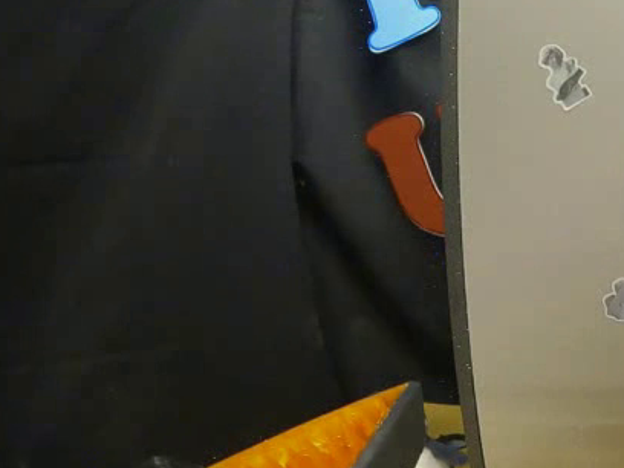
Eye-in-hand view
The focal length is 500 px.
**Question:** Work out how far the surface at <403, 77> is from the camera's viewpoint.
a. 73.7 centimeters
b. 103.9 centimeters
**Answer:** b

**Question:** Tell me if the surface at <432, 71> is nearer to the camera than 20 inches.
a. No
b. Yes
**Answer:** a

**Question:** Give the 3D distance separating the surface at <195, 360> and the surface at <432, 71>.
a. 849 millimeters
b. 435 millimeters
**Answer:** a

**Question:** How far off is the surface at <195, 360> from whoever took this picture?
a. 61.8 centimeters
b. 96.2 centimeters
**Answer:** b

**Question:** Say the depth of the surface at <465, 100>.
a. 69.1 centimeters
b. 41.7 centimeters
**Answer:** b

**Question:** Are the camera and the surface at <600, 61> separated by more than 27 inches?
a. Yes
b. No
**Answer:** b

